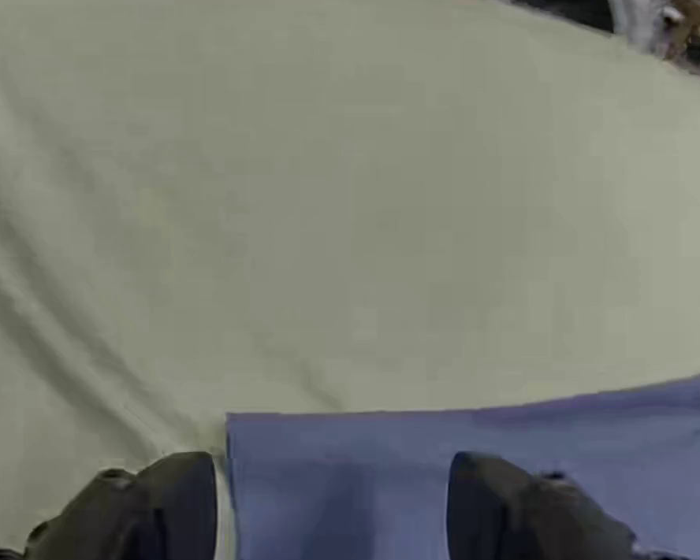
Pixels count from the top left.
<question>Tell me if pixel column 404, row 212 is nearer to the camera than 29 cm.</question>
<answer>Yes.</answer>
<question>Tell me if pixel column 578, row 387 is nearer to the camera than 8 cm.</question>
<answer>No.</answer>
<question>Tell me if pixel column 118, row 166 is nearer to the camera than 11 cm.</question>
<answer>No.</answer>
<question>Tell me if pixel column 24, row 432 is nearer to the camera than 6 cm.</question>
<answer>No.</answer>
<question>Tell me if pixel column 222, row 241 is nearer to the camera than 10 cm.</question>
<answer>No.</answer>
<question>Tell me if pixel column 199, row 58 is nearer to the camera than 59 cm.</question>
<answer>Yes.</answer>
